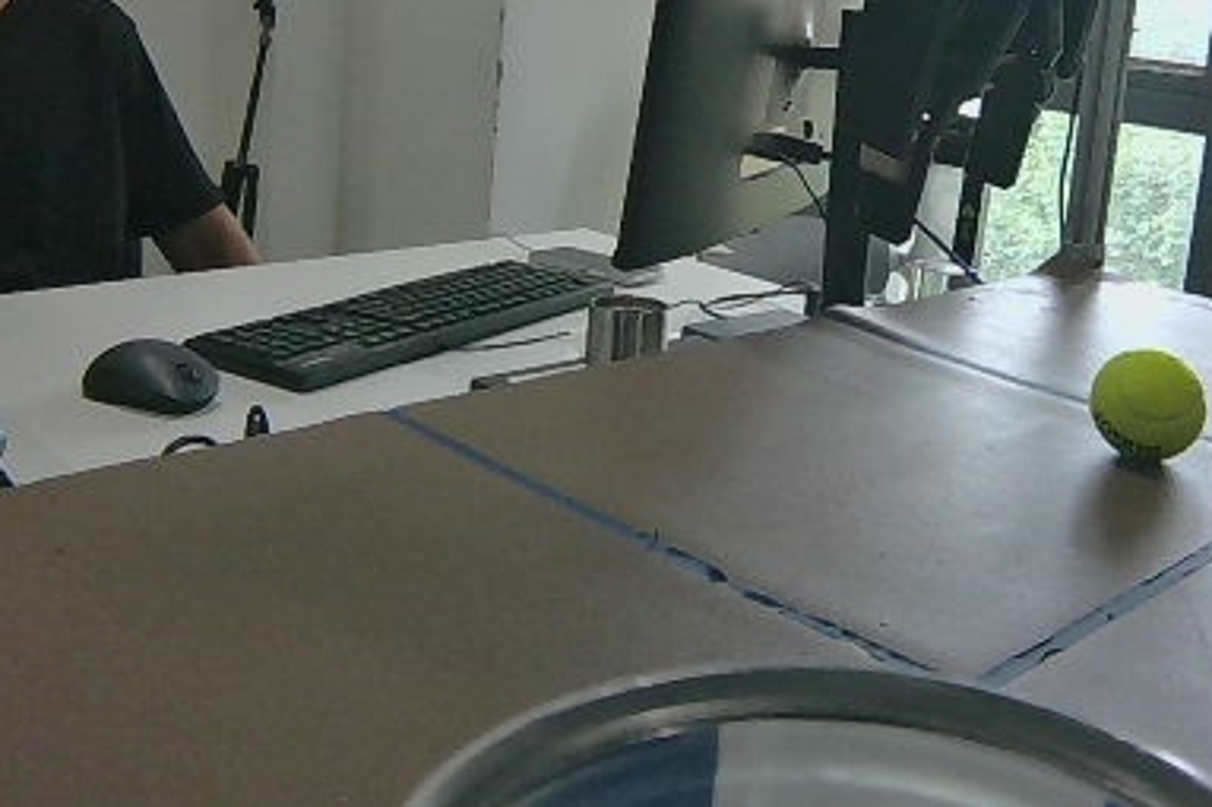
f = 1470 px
- is the tennis ball at x=1143, y=390 over 4.2 centimetres wide
(Y/N)
- Y.
- Which has the lower depth value, the mouse at x=153, y=375 or the black shirt at x=17, y=143? Answer in a sentence.
- The mouse is nearer.
- From the camera's point of view, is the tennis ball at x=1143, y=390 or the keyboard at x=349, y=337 farther away? Answer in a sentence.
- The farther one is the keyboard.
